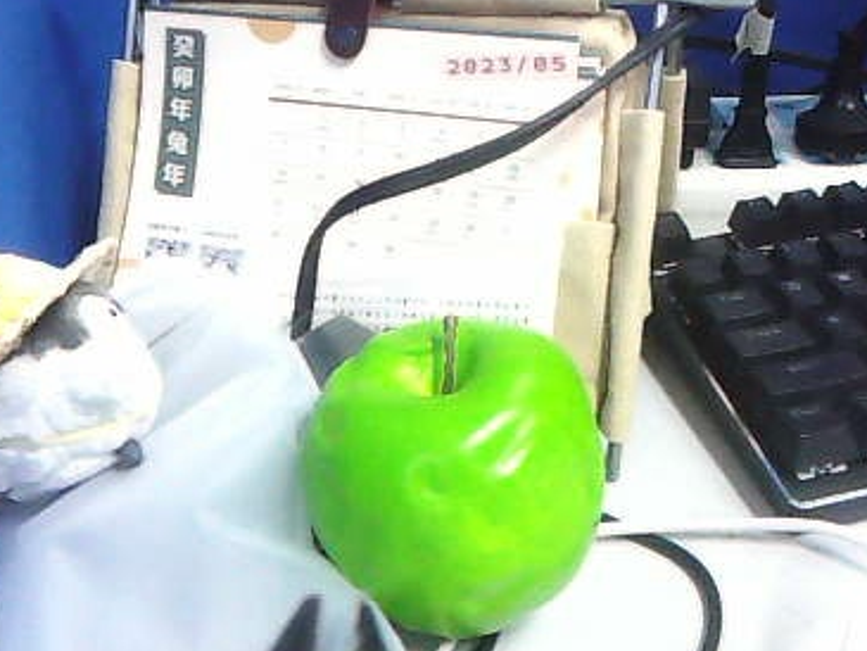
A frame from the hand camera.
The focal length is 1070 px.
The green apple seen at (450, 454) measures 7.7 centimeters across.
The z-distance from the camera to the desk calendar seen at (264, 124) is 37.4 centimeters.
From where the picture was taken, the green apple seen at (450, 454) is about 25.9 centimeters away.
